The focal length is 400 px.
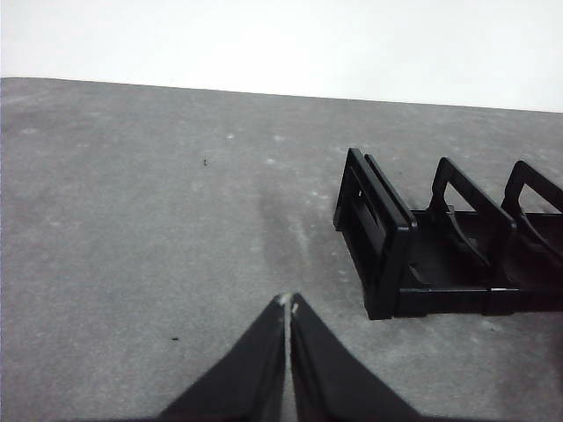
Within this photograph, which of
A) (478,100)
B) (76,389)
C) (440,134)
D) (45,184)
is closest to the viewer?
(76,389)

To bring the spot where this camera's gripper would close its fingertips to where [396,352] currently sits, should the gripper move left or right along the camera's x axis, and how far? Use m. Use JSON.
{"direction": "right", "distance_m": 0.069}

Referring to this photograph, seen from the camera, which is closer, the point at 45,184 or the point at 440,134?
the point at 45,184

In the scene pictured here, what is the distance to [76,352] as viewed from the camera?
237 mm

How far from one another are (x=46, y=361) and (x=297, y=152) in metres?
0.357

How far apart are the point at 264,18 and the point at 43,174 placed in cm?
41.3

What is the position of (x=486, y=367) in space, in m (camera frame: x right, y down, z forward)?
(0.127, 0.100, 0.257)

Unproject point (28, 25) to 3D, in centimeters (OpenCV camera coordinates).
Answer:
(-39.8, -28.5, 61.2)

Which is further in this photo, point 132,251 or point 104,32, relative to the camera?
point 104,32

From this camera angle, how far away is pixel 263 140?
531mm

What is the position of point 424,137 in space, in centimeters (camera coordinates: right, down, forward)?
(20.4, -11.1, 60.1)

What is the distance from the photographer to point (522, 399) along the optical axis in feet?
0.787

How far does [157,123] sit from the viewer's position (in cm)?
54.2

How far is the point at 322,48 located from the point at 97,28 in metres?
0.357

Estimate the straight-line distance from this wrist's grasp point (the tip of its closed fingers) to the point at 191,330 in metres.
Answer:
0.157

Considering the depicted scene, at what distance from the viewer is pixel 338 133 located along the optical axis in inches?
22.83

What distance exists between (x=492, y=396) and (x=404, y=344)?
0.186 feet

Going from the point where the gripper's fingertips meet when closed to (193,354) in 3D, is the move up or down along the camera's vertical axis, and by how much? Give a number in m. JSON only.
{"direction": "down", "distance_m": 0.057}

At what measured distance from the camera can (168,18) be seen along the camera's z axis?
625 millimetres

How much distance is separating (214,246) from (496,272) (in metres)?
0.216

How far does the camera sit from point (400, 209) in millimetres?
264

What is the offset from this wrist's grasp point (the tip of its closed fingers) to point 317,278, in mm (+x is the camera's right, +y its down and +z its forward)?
(22, 23, 190)

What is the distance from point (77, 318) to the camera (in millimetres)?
257

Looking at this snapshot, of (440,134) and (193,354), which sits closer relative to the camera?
(193,354)

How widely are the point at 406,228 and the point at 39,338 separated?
23.2 centimetres

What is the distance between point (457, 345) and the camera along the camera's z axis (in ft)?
0.887

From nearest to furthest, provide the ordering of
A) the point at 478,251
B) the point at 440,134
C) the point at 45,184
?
the point at 478,251 → the point at 45,184 → the point at 440,134
